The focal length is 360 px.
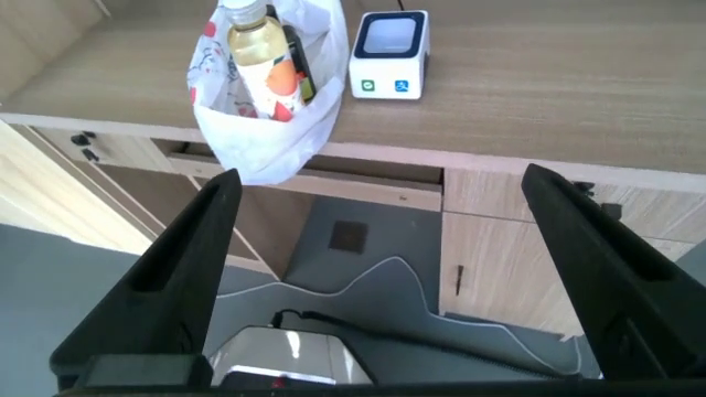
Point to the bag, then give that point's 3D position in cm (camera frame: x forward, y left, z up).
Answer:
(256, 148), at (42.6, 11.3, 6.1)

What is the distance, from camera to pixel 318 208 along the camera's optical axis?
1.288m

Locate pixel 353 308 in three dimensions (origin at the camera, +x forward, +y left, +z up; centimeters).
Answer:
(105.5, -0.1, -31.4)

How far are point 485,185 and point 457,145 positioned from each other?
0.081m

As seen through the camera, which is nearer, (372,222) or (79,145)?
(79,145)

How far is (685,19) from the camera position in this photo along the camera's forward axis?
0.497 metres

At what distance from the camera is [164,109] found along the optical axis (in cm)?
57.9

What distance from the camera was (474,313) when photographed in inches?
35.36

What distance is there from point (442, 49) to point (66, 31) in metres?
0.784

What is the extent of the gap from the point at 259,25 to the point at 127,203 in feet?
2.577

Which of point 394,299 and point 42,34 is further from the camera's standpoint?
point 394,299

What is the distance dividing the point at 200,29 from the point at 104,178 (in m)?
0.439

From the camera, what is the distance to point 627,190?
412mm

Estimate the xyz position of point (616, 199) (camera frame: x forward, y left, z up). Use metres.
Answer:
(0.429, -0.311, 0.002)

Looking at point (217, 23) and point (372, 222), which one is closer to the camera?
point (217, 23)

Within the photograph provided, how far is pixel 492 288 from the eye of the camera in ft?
2.421

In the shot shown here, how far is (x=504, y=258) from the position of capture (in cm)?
62.3

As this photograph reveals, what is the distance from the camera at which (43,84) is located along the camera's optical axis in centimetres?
69.9
